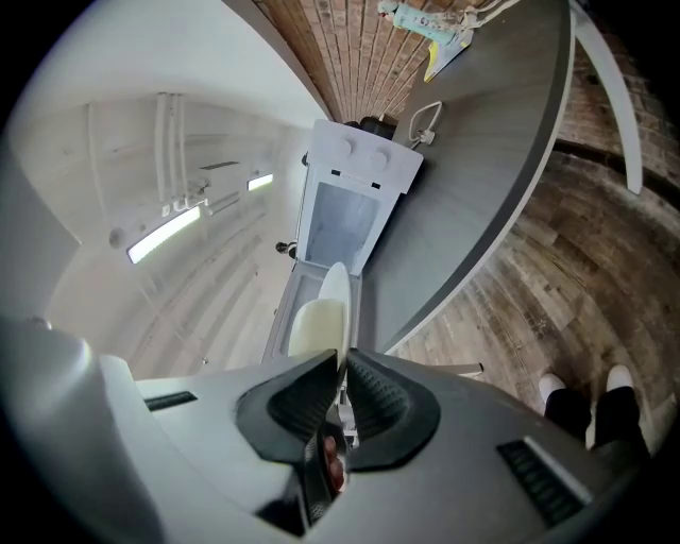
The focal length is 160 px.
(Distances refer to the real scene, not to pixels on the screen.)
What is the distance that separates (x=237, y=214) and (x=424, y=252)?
4.846m

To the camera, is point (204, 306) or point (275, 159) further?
point (275, 159)

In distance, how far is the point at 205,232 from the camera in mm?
2747

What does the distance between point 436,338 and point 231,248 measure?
16.262ft

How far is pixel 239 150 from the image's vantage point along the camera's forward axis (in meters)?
2.467

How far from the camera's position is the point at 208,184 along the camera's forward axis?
1.794 metres

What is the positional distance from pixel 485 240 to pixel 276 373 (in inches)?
9.31

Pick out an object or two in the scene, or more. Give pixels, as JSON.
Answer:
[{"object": "plate", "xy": [333, 315]}]

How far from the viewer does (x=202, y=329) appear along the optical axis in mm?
3239

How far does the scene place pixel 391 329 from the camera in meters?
0.302

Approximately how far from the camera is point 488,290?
0.747 meters

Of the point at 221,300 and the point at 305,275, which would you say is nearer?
the point at 305,275

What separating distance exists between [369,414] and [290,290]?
0.453 meters

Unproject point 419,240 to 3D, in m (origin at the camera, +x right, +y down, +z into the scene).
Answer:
(0.147, -0.061, 0.287)

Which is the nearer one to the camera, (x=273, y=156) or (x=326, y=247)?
(x=326, y=247)

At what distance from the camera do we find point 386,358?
3.47 inches

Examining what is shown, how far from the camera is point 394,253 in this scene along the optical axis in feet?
1.254

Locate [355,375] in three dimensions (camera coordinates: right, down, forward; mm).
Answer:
(9, 68, 95)
